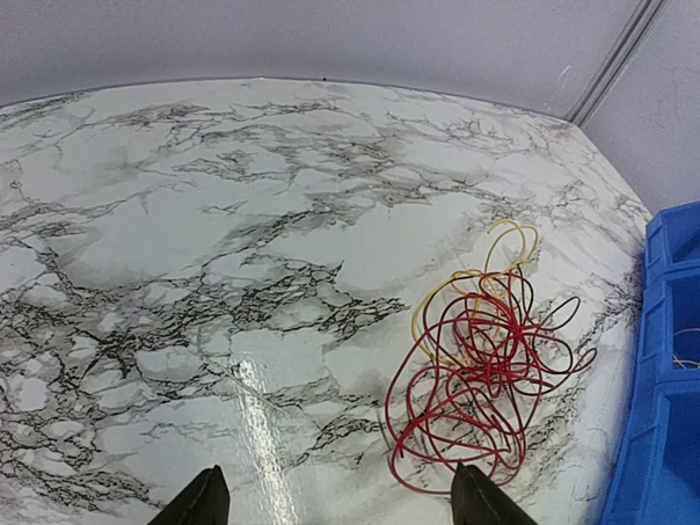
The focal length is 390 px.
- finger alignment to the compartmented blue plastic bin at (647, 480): Right by 8 in; down by 4 in
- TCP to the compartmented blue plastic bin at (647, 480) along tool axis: 2 in
